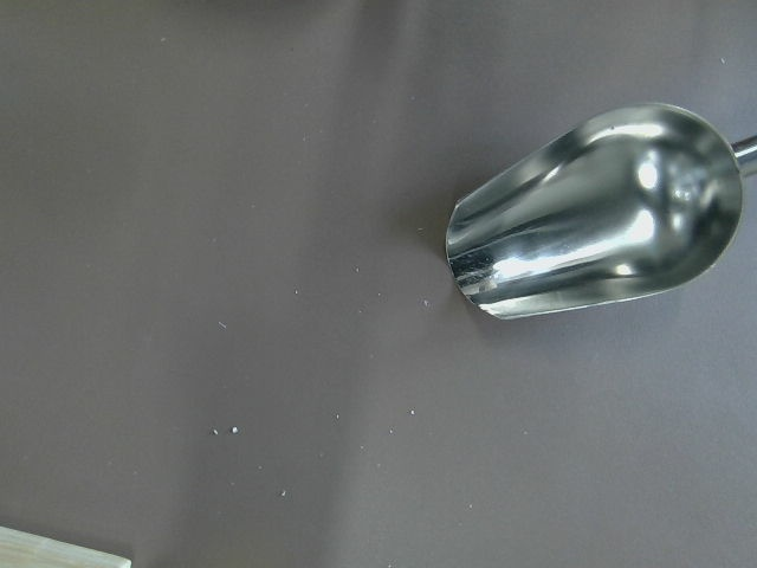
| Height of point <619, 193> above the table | 0.024 m |
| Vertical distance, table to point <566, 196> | 0.021 m |
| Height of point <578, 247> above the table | 0.019 m |
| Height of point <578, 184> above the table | 0.023 m |
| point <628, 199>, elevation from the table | 0.024 m |
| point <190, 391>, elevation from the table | 0.000 m |
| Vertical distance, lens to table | 0.317 m |
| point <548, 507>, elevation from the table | 0.000 m |
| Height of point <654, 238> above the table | 0.025 m |
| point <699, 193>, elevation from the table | 0.034 m |
